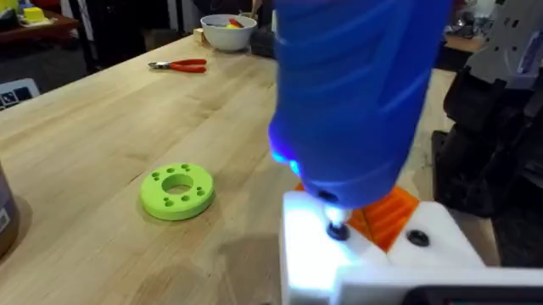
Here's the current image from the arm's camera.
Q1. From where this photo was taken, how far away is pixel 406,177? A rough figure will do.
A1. 46 centimeters

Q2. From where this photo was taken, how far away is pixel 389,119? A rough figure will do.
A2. 9 centimeters

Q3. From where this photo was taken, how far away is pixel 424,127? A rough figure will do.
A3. 58 centimeters

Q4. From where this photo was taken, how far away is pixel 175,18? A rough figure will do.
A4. 272 centimeters

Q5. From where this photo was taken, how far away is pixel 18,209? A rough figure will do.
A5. 36 centimeters

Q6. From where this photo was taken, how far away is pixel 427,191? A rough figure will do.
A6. 44 centimeters

